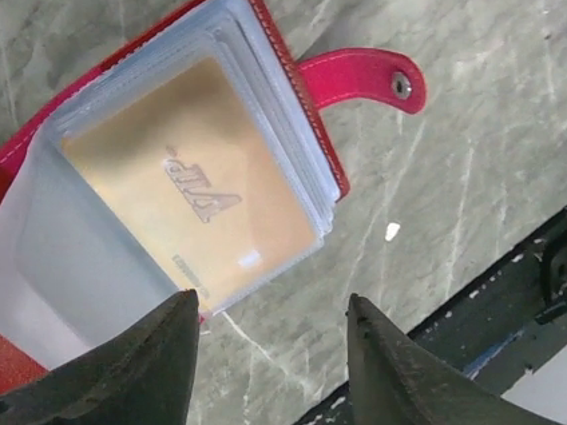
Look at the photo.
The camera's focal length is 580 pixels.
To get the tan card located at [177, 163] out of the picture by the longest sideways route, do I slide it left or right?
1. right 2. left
1
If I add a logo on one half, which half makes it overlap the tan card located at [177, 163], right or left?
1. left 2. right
1
